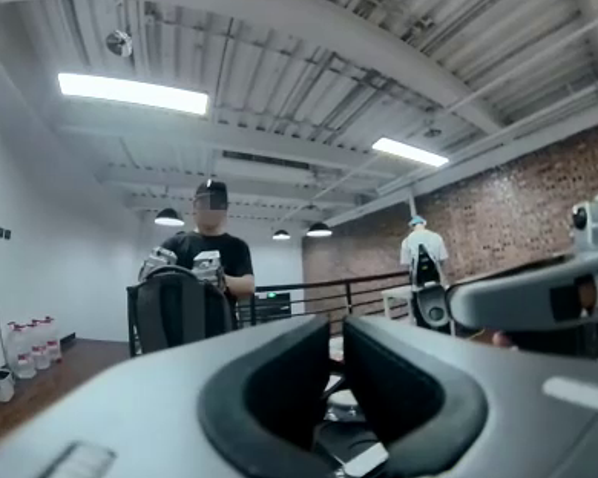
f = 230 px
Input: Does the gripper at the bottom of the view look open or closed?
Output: The gripper looks slightly open, with a narrow gap between its dark fingers.
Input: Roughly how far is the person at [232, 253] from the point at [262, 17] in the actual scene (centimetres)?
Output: 141 cm or so.
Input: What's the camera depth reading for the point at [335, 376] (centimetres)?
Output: Around 65 cm.
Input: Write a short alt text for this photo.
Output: A wide-angle view past a gripper shows a person in a black shirt and cap behind a dark backpack-like object, with another person in white farther back.
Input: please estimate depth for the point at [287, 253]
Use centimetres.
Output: That's 571 cm.
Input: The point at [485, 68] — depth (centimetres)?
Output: Depth: 151 cm.
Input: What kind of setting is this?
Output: An indoor room with an exposed white ceiling and a brick wall
